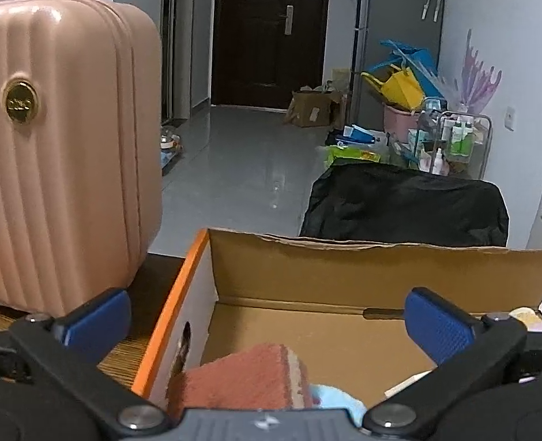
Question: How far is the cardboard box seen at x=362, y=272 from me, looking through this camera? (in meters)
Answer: 0.331 meters

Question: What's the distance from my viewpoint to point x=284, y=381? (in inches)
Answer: 7.4 inches

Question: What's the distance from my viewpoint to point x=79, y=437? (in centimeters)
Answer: 5.3 centimeters

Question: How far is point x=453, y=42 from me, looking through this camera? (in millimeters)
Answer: 2173 millimeters

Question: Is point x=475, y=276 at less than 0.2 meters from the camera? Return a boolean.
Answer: False

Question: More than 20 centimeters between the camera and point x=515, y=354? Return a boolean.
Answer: False

